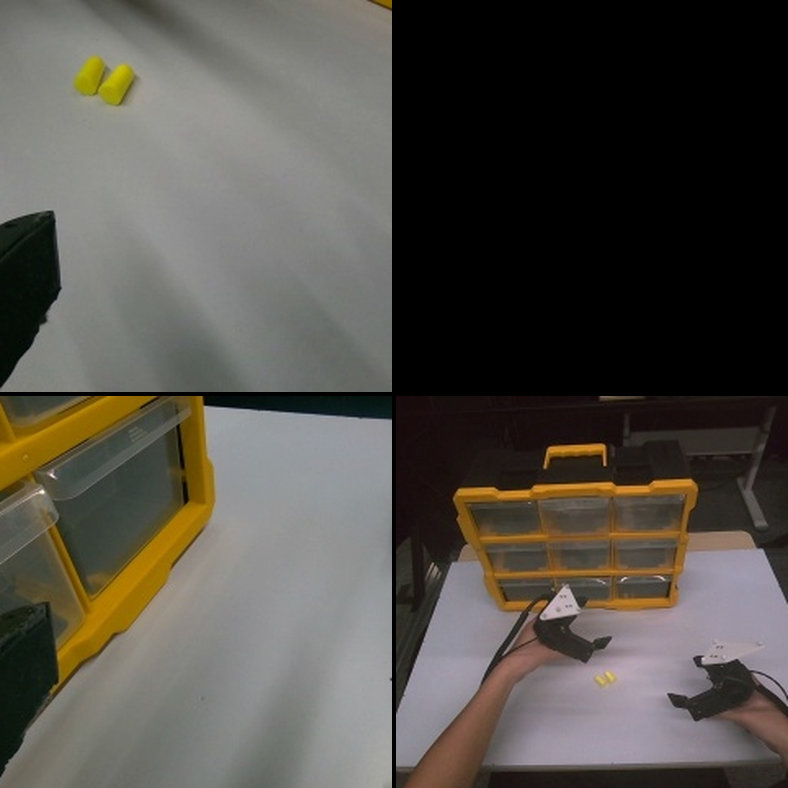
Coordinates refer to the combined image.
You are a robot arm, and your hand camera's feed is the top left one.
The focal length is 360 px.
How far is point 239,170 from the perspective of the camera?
0.160 meters

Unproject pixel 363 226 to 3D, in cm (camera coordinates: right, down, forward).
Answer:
(6.5, 1.2, 13.8)

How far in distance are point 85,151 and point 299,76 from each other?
0.391 ft

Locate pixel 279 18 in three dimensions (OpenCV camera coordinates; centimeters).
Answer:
(5.3, -11.1, 22.2)

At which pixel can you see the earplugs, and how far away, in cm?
(116,85), 18.9 cm

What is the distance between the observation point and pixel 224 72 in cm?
19.9

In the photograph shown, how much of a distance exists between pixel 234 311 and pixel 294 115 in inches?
3.97

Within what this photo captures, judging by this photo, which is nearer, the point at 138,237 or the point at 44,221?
the point at 44,221

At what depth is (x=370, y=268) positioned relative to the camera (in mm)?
129

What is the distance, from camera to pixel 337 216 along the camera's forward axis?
0.466ft

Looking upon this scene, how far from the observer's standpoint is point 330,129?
0.168 metres

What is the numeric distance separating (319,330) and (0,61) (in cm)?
24.3

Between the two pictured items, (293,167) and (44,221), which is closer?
(44,221)

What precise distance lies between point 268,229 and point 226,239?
0.017 metres

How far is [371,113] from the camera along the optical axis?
170mm

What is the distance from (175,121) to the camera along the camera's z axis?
0.596 ft

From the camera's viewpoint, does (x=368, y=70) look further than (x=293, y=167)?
Yes

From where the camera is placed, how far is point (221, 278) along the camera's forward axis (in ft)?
0.436
